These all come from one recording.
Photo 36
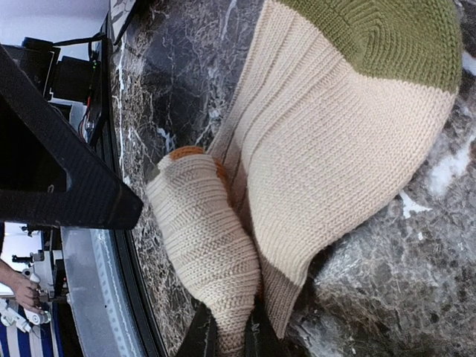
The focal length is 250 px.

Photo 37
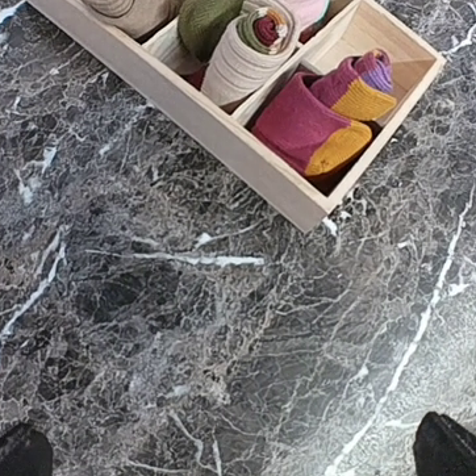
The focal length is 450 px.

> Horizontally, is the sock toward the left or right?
Right.
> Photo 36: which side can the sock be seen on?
Right.
